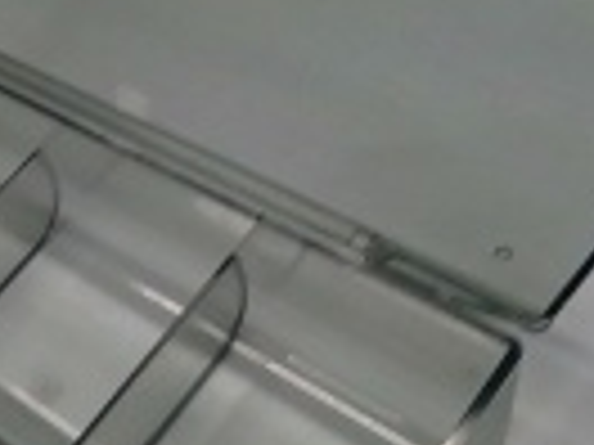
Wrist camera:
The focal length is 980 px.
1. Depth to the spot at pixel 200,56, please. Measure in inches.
10.7 in
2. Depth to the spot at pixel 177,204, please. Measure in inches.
8.7 in
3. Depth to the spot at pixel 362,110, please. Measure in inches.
10.0 in
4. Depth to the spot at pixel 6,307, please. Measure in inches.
9.0 in
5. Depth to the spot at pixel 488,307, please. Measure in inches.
6.6 in
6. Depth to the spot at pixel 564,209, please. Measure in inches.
9.0 in
